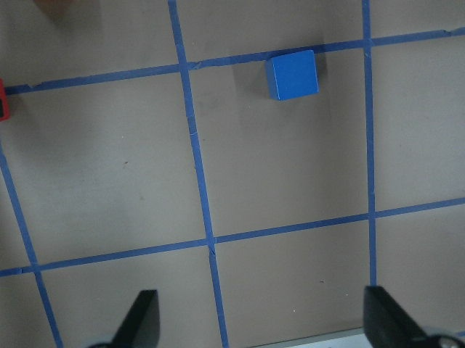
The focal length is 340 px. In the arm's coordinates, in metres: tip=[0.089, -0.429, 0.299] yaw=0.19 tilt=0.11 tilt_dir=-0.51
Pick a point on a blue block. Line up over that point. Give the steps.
Blue block: at (291, 72)
Where the gripper would land: (224, 178)
Offset right in the image ≈ 0.079 m
Offset up in the image ≈ 0.131 m
Image right, in the arm's axes = (cos(yaw), sin(yaw)) = (cos(0.19), sin(0.19)) = (0.982, 0.189)
Image up, in the arm's axes = (-sin(yaw), cos(yaw)) = (-0.189, 0.982)
Move = offset right × image right + offset up × image up = 0.079 × (0.982, 0.189) + 0.131 × (-0.189, 0.982) = (0.053, 0.144) m
Goal = tip + move = (0.089, -0.429) + (0.053, 0.144) = (0.142, -0.285) m
Distance to move = √(0.053² + 0.144²) = 0.153 m
Lined up before moving (within 0.02 m)? 0.153 ≥ 0.02, so no
